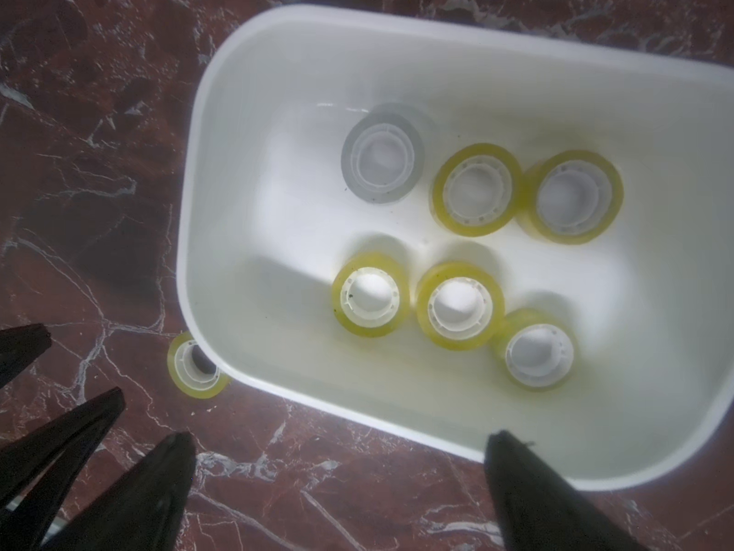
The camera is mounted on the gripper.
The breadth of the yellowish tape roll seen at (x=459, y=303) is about 0.05 m.
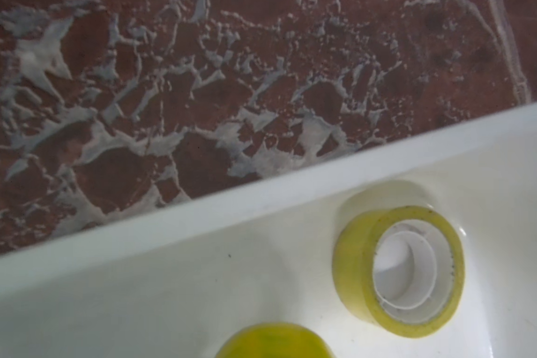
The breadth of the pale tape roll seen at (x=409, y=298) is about 0.05 m.
